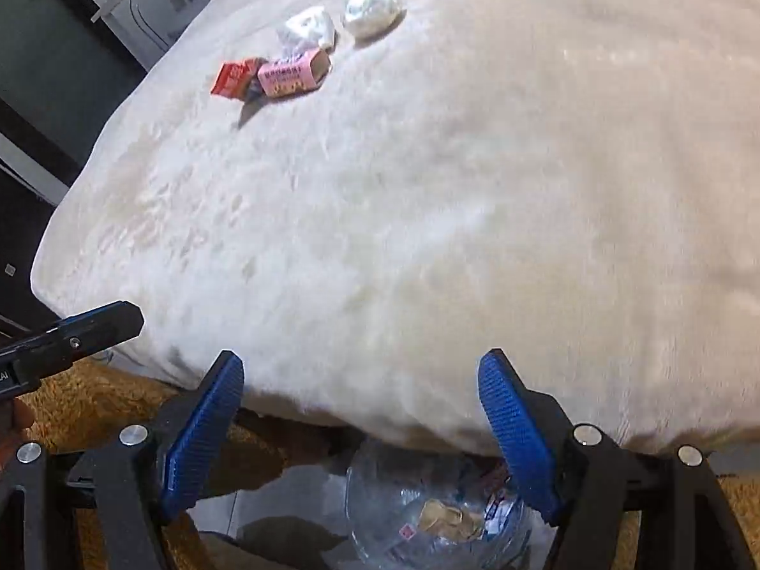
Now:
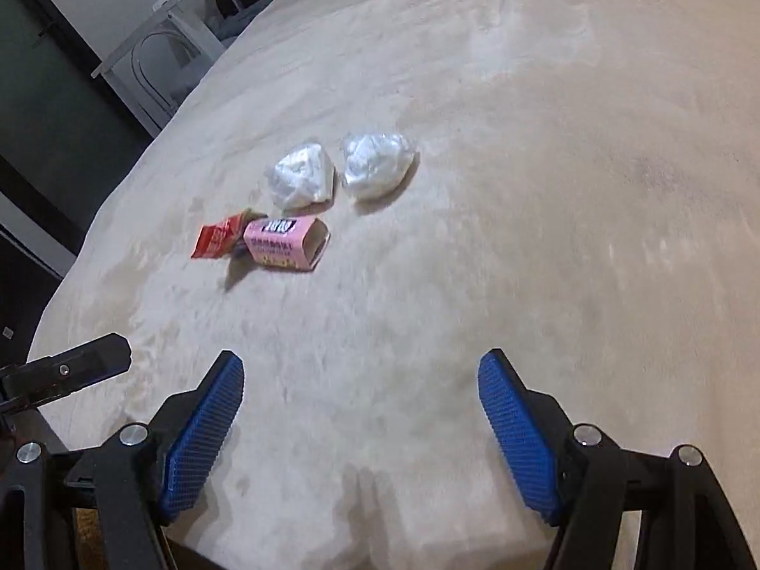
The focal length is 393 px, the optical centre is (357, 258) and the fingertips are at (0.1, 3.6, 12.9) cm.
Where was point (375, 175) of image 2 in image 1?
[370, 14]
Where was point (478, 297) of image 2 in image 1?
[456, 72]
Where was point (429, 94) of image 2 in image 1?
out of view
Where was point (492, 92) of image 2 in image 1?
out of view
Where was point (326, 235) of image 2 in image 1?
[329, 66]
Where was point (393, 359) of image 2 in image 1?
[388, 125]
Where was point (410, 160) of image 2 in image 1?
[399, 10]
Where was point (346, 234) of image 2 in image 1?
[346, 61]
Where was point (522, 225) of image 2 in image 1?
[492, 34]
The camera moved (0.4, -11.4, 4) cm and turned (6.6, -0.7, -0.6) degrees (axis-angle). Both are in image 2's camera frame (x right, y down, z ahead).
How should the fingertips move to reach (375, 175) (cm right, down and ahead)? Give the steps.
Same point in image 1: (370, 14)
Lens distortion: too large to triangulate
Depth ≈ 26.1 cm
Right of the camera = (x - centre x) * depth / focal length = (375 - 357) * 26.1 / 393 = 1.2 cm
Down from the camera = (y - centre y) * depth / focal length = (175 - 258) * 26.1 / 393 = -5.5 cm
From the fingertips = (right, down, depth) - fingertips = (1.2, -5.5, 26.1) - (0.1, 3.6, 12.9) = (1.1, -9.1, 13.2) cm
Between the fingers? no
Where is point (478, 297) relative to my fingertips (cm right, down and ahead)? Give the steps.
Same point in image 1: (456, 72)
Lens distortion: too large to triangulate
Depth ≈ 20.2 cm
Right of the camera ≈ 6.5 cm
Down from the camera ≈ 2.0 cm
From the fingertips = (right, down, depth) - fingertips = (6.5, 2.0, 20.2) - (0.1, 3.6, 12.9) = (6.4, -1.6, 7.3) cm
Between the fingers? no
